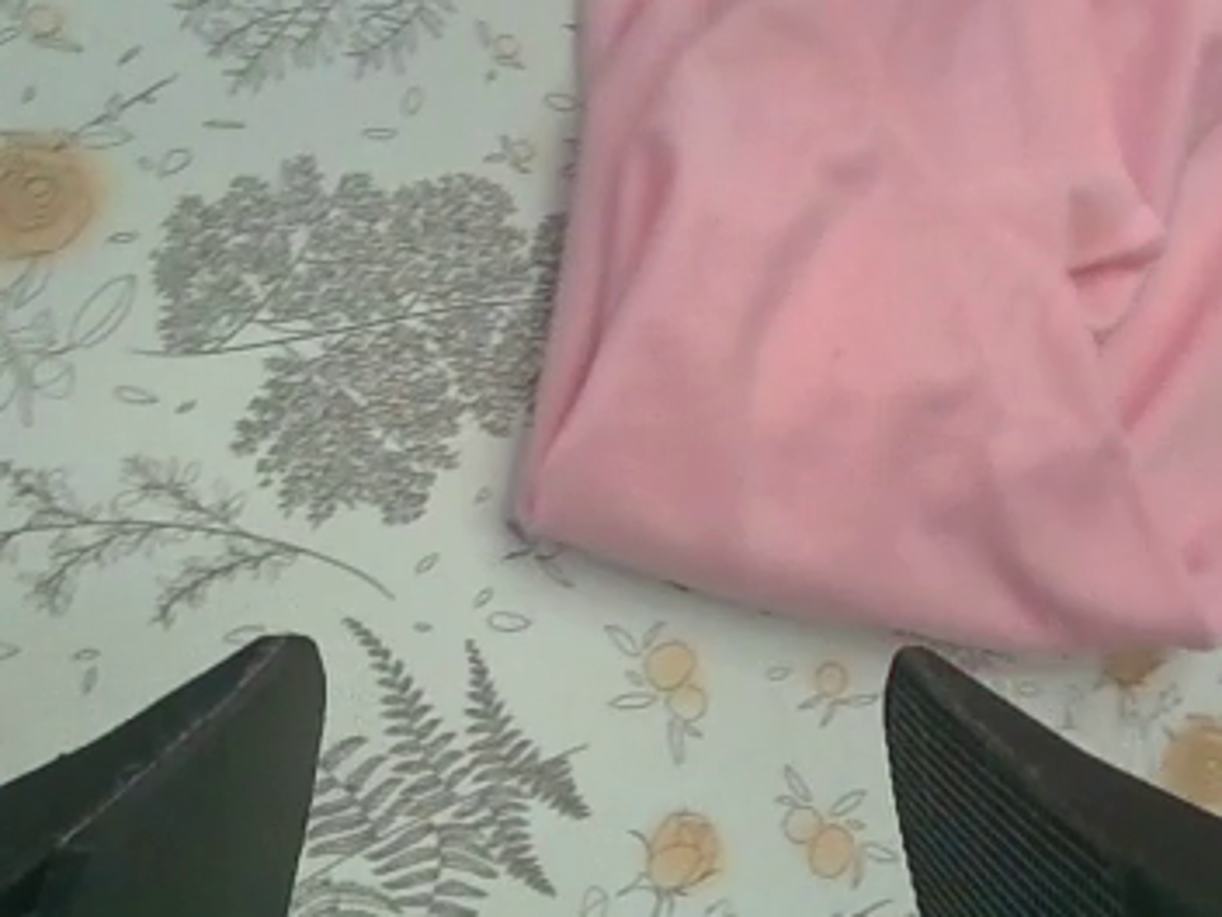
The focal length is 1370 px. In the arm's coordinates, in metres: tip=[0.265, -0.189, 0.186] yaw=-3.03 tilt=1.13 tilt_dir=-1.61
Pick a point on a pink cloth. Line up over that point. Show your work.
Pink cloth: at (1036, 140)
Where the gripper would land: (362, 750)
Error right in the image: about 0.157 m
Error up in the image: about 0.155 m
Image right, in the arm's axes = (cos(yaw), sin(yaw)) = (cos(-3.03), sin(-3.03)) = (-0.994, -0.111)
Image up, in the arm's axes = (-sin(yaw), cos(yaw)) = (0.111, -0.994)
Move = error right * image right + error up * image up = 0.157 * (-0.994, -0.111) + 0.155 * (0.111, -0.994) = (-0.139, -0.171) m
New position = tip + move = (0.265, -0.189) + (-0.139, -0.171) = (0.126, -0.360) m
Length of the move = sqrt((-0.139)^2 + (-0.171)^2) = 0.220 m
Lined up to begin with (within 0.02 m)? 0.220 >= 0.02, so no
